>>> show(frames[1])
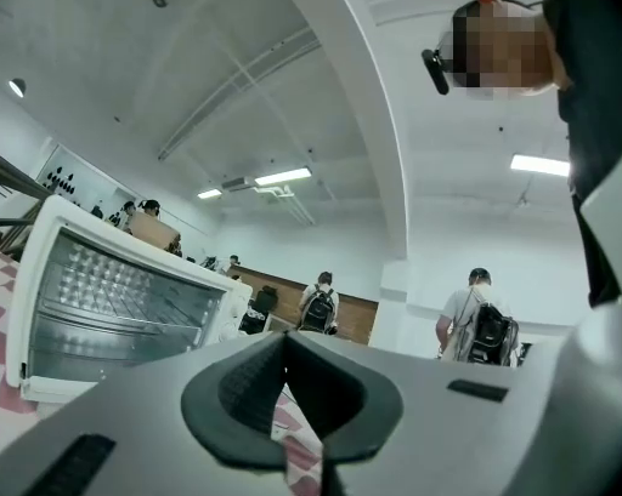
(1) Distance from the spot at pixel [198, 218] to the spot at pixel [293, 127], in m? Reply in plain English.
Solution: Measured point to point, the spot at pixel [293, 127] and the spot at pixel [198, 218] are 4.42 m apart.
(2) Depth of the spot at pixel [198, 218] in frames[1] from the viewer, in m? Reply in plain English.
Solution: The scene depth at the spot at pixel [198, 218] in frames[1] is 5.25 m.
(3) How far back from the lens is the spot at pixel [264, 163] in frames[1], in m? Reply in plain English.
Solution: Seen from the camera, the spot at pixel [264, 163] in frames[1] lies at a depth of 3.59 m.
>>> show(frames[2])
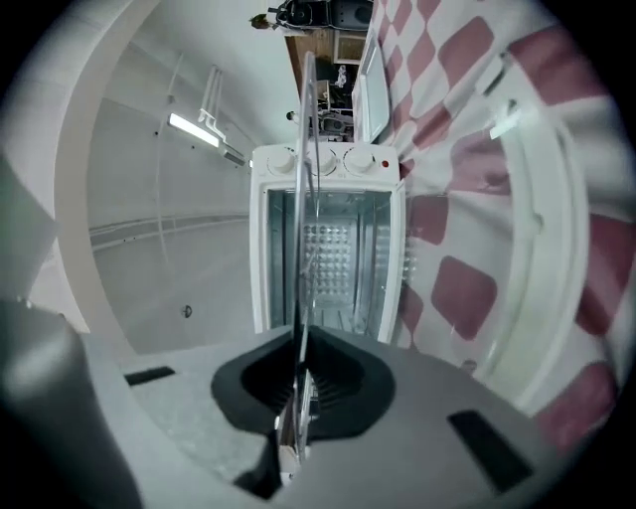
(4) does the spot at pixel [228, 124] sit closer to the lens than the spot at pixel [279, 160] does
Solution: nope
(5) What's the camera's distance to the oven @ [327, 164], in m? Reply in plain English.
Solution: In camera coordinates, the oven @ [327, 164] has a depth of 0.21 m.
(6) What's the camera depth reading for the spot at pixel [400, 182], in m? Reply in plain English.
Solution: The spot at pixel [400, 182] appears at a camera distance of 0.21 m.
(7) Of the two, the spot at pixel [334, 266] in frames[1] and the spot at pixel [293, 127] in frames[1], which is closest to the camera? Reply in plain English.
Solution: Out of the spot at pixel [334, 266] in frames[1] and the spot at pixel [293, 127] in frames[1], closest to the camera is the spot at pixel [293, 127] in frames[1].
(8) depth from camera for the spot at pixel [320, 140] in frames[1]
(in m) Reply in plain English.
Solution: The spot at pixel [320, 140] in frames[1] has a depth from the camera of 2.70 m.
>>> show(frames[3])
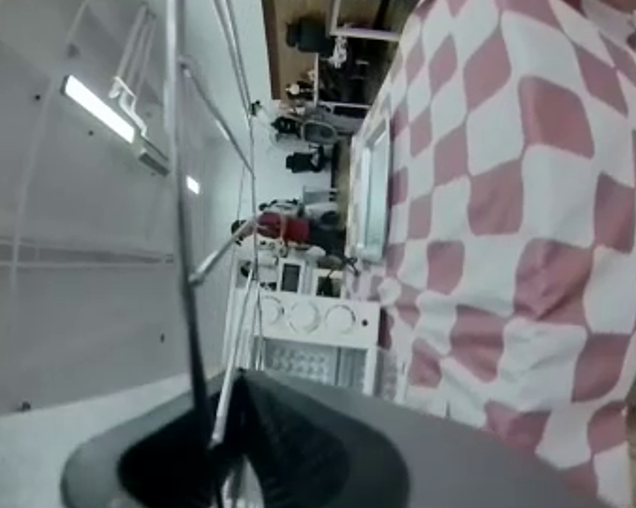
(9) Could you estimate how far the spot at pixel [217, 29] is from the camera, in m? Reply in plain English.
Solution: The picture puts the spot at pixel [217, 29] at a depth of 2.74 m.
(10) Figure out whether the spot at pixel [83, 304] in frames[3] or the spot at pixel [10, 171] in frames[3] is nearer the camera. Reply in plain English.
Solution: Comparing the spot at pixel [10, 171] in frames[3] with the spot at pixel [83, 304] in frames[3], the nearer to the camera is the spot at pixel [10, 171] in frames[3].
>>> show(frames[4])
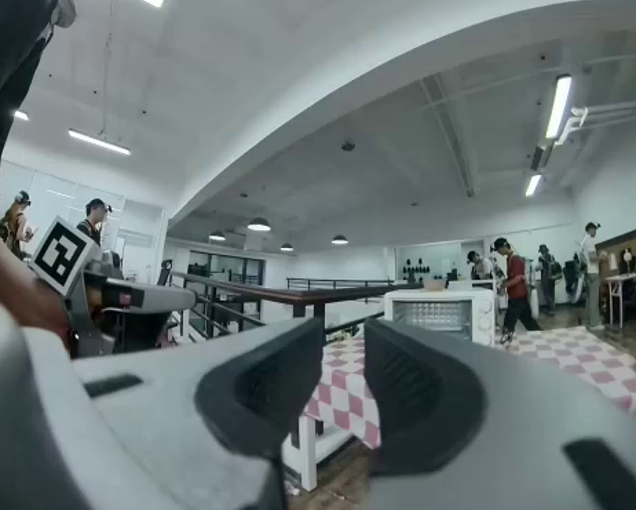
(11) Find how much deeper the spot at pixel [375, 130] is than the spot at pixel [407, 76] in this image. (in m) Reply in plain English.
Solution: How much farther the spot at pixel [375, 130] is than the spot at pixel [407, 76] from the camera: 2.19 m.
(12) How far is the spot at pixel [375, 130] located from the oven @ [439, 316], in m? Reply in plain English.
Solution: The direct distance between the spot at pixel [375, 130] and the oven @ [439, 316] works out to 3.21 m.
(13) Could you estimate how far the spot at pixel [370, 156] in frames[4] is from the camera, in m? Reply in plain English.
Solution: In camera coordinates, the spot at pixel [370, 156] in frames[4] has a depth of 3.82 m.
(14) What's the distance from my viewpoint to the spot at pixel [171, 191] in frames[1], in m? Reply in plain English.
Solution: The distance between the lens and the spot at pixel [171, 191] in frames[1] is 4.48 m.
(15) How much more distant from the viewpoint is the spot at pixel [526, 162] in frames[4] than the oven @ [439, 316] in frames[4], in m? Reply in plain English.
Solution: The range offset of the spot at pixel [526, 162] in frames[4] beyond the oven @ [439, 316] in frames[4] is 2.07 m.
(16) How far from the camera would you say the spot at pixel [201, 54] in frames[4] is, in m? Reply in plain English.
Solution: Along the camera's viewing axis, the spot at pixel [201, 54] in frames[4] is 1.69 m out.
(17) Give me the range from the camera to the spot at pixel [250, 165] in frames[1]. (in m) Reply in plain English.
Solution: The depth of the spot at pixel [250, 165] in frames[1] is 3.75 m.
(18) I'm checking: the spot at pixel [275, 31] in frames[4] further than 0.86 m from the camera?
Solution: yep
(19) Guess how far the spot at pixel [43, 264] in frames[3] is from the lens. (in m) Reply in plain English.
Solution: The camera sees the spot at pixel [43, 264] in frames[3] at a depth of 2.08 m.
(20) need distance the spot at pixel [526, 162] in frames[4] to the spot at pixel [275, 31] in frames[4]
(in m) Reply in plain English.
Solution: The Euclidean distance from the spot at pixel [526, 162] in frames[4] to the spot at pixel [275, 31] in frames[4] measures 5.42 m.
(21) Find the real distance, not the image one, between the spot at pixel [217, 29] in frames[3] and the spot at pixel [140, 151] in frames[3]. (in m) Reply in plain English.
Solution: The 3D distance between the spot at pixel [217, 29] in frames[3] and the spot at pixel [140, 151] in frames[3] comes to 1.83 m.
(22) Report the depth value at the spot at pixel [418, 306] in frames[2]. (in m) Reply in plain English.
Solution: Relative to the camera, the spot at pixel [418, 306] in frames[2] sits at a depth of 0.19 m.
